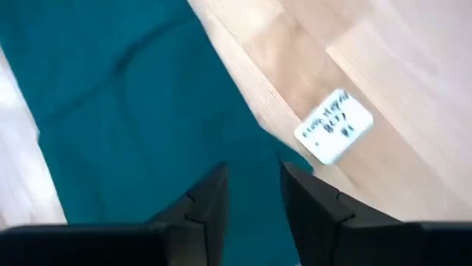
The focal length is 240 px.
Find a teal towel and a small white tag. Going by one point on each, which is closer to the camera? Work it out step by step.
Teal towel: at (143, 115), depth: about 22.5 cm
Small white tag: at (336, 123), depth: about 18.0 cm
Compare the depths: 18.0 < 22.5
Closer to the camera: small white tag
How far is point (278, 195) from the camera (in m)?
0.189
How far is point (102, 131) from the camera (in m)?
0.239
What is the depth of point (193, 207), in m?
0.065
